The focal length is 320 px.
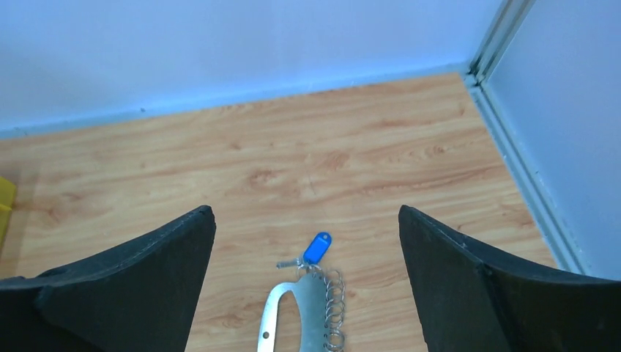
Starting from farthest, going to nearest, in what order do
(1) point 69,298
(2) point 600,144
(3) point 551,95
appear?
1. (3) point 551,95
2. (2) point 600,144
3. (1) point 69,298

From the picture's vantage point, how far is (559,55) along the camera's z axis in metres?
0.423

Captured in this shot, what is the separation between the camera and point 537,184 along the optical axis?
0.469 metres

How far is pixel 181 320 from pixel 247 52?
0.450 m

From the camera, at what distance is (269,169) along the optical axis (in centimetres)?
47.8

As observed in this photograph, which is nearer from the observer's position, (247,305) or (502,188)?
(247,305)

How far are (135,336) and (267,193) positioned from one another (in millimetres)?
379

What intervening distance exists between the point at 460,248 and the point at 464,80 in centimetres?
56.5

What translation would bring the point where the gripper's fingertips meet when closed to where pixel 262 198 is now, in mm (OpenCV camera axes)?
(-59, 17, 307)

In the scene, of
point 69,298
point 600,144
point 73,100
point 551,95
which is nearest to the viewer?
point 69,298

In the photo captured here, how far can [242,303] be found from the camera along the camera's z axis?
39.0cm

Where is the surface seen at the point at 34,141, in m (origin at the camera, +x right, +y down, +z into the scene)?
(-0.461, -0.055, 0.526)

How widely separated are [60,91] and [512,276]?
636mm

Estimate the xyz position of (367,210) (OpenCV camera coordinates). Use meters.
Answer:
(0.084, 0.050, 0.440)

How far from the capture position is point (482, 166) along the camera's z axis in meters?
0.463

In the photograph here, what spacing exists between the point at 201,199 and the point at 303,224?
156 mm

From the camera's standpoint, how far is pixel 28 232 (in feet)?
1.470

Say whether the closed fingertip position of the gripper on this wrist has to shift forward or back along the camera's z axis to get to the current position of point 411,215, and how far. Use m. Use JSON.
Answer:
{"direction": "back", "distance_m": 0.022}

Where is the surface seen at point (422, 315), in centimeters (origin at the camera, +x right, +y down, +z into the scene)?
(4.3, 5.3, 11.7)

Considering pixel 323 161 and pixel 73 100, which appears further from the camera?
pixel 73 100

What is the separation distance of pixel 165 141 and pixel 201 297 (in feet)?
0.848

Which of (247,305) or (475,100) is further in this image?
(475,100)

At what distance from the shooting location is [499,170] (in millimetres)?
459

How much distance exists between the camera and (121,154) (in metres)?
0.506

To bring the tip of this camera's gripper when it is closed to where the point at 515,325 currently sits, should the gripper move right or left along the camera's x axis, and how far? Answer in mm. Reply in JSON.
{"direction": "right", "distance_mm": 49}

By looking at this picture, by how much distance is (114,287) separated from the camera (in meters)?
0.073

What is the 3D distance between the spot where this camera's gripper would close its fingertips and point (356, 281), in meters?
0.281
